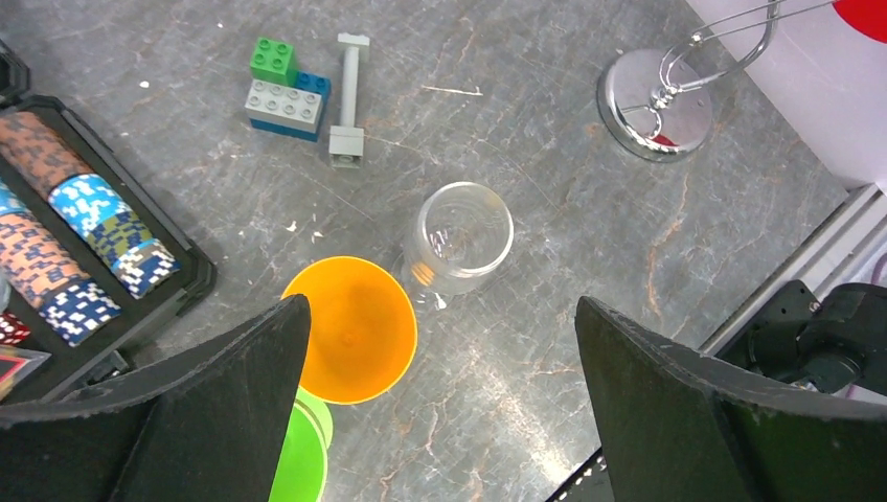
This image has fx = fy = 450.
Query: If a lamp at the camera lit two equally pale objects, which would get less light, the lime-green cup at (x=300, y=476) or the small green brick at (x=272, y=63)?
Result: The small green brick.
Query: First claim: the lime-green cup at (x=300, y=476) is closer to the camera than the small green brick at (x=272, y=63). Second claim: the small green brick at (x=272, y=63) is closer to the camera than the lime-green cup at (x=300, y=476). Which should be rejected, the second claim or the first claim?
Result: The second claim.
